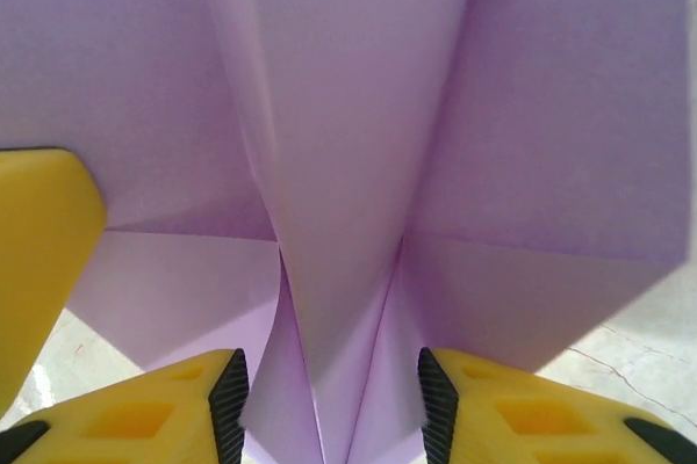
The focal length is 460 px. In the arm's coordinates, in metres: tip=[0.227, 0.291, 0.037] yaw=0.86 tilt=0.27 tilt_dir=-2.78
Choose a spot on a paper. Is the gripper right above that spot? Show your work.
Paper: pixel (435, 111)
Spot straight below the gripper: (337, 355)
Error right in the picture ≈ 0.017 m
Error up in the picture ≈ 0.052 m
Picture right, in the arm's axes = (cos(yaw), sin(yaw)) = (cos(0.86), sin(0.86)) = (0.652, 0.758)
Picture up, in the arm's axes = (-sin(yaw), cos(yaw)) = (-0.758, 0.652)
Move = error right × picture right + error up × picture up = 0.017 × (0.652, 0.758) + 0.052 × (-0.758, 0.652) = (-0.028, 0.047) m
New position = tip + move = (0.227, 0.291) + (-0.028, 0.047) = (0.199, 0.338) m
Distance to move = √((-0.028)² + 0.047²) = 0.055 m
Lined up (within 0.02 m)? 0.055 ≥ 0.02, so no
